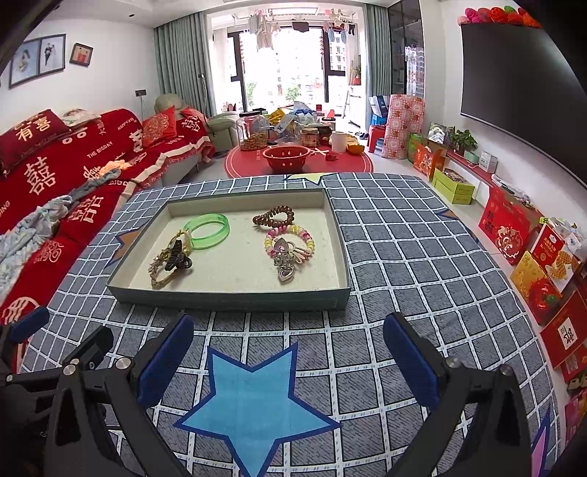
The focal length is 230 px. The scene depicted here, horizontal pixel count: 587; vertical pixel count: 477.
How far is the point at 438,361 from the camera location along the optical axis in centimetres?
6.1

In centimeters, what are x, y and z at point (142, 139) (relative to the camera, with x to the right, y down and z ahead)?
(-142.8, -110.0, 169.7)

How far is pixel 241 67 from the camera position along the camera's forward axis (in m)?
3.33

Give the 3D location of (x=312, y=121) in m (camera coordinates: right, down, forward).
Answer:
(0.148, -0.772, 1.187)

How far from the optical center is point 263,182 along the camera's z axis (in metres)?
0.48

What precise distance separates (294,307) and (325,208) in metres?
0.20

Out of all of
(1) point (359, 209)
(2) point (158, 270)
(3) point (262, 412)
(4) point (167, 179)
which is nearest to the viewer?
(3) point (262, 412)

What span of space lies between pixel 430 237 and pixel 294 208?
0.23 metres

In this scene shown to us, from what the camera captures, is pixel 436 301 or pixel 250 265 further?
pixel 250 265

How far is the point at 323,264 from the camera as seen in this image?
0.27m

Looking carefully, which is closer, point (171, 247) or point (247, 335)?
point (247, 335)

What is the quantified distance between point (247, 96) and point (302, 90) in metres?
1.14

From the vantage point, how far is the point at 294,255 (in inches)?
10.69

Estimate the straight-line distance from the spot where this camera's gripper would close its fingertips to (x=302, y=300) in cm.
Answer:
8.2

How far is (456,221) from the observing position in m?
0.33

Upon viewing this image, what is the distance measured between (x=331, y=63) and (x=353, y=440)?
202.48 inches

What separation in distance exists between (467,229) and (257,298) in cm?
37.0

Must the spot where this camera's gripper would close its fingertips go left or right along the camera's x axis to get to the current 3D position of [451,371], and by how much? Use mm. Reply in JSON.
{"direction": "right", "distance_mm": 56}

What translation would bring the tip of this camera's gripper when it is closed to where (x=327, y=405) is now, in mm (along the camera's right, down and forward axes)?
(32, 89, 21)

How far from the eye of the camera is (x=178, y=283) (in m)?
0.26

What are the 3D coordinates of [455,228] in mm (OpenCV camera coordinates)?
(293, -39, 312)

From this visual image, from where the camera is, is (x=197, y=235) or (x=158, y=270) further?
(x=197, y=235)

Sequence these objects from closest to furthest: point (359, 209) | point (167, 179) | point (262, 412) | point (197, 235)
point (262, 412) < point (197, 235) < point (359, 209) < point (167, 179)

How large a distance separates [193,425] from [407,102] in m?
2.77

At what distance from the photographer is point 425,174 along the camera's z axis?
1.85 m

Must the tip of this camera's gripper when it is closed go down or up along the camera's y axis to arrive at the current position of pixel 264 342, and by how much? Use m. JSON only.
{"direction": "down", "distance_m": 0.051}

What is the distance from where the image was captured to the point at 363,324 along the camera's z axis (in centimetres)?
20.8
